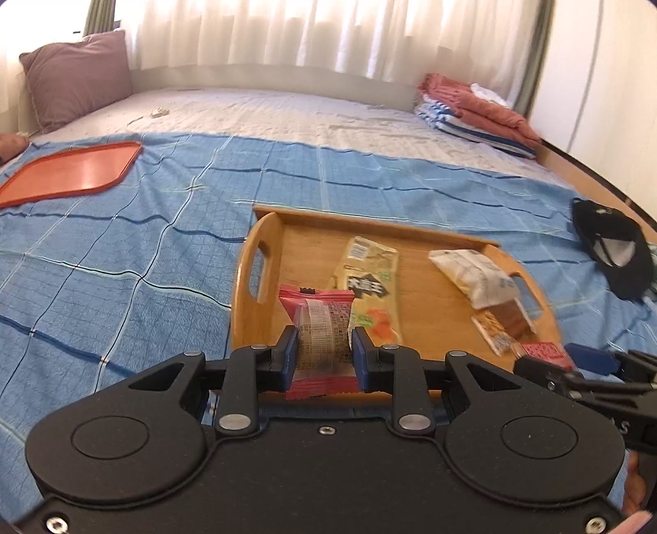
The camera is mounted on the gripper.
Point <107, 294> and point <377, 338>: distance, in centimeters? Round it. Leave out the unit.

27

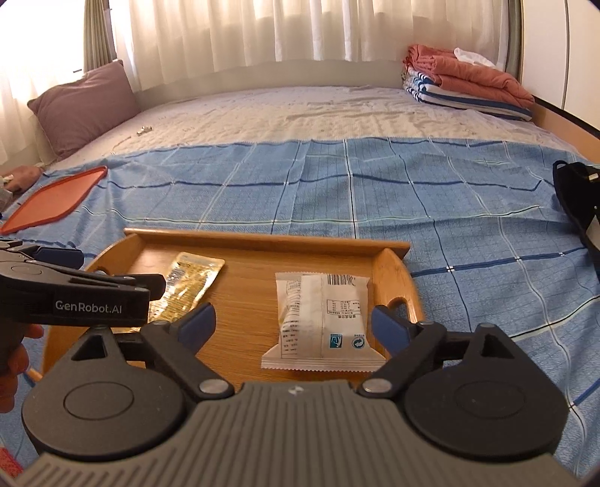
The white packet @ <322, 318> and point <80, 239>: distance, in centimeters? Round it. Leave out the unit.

43

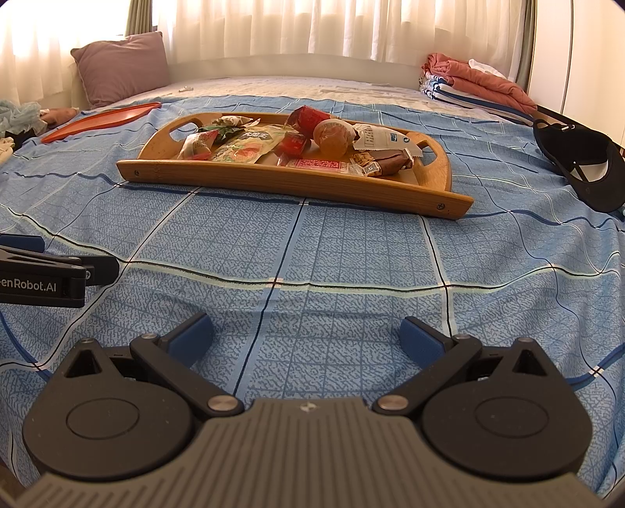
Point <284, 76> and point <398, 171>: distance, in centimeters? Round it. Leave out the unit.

149

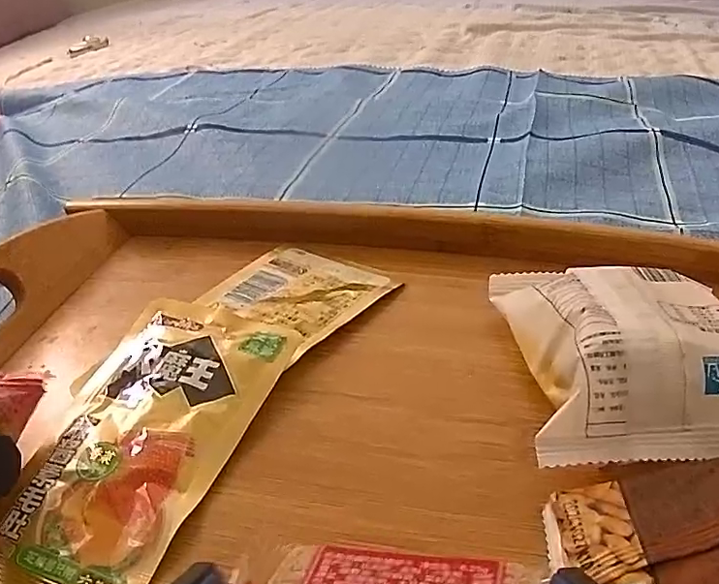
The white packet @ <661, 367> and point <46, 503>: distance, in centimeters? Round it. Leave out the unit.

19

